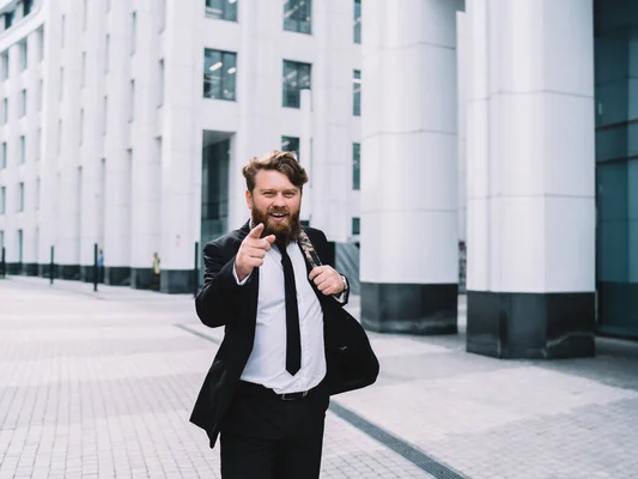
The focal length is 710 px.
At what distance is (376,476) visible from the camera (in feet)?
17.9

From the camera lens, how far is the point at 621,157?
1424cm

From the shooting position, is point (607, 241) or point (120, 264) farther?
point (120, 264)

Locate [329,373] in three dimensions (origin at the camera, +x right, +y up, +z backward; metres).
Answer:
(0.05, -0.57, -3.05)

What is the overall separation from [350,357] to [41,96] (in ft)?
170

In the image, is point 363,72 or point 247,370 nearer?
point 247,370

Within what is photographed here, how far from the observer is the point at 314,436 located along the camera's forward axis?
9.62 ft

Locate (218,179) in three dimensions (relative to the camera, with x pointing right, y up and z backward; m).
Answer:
(-4.76, 2.86, -33.53)

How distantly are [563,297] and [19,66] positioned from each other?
50648mm

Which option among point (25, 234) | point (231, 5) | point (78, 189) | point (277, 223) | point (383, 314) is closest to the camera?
point (277, 223)

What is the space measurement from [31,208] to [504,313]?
148 feet

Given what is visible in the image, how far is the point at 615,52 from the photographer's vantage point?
1441 centimetres

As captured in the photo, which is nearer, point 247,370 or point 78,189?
point 247,370

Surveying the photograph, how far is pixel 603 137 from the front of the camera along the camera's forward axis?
14.7 m

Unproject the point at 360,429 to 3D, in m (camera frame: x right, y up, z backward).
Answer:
(0.41, -1.85, -6.91)

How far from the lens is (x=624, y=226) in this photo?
14316 millimetres

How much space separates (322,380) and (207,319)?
55 cm

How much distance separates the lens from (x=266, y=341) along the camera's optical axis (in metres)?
2.86

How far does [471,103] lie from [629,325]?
5729mm

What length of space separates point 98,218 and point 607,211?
30.0 meters

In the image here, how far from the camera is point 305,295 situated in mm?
2929

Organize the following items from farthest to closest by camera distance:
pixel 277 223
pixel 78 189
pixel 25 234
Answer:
pixel 25 234 > pixel 78 189 > pixel 277 223

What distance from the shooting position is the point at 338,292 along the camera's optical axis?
2857 millimetres
